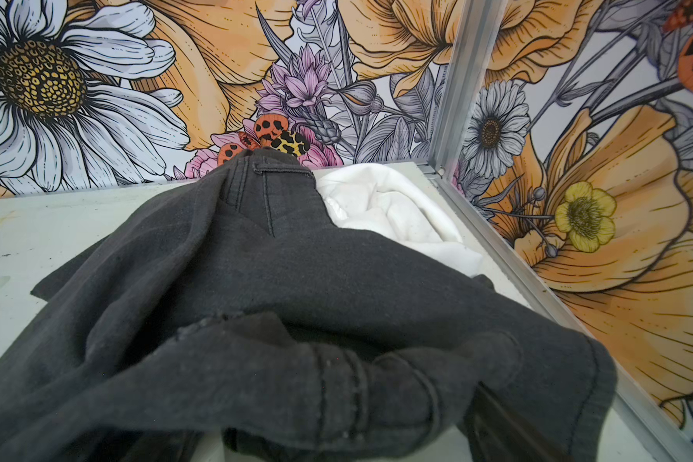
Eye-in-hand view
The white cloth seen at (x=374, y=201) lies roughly one hundred eighty-two millimetres from the fingertips.
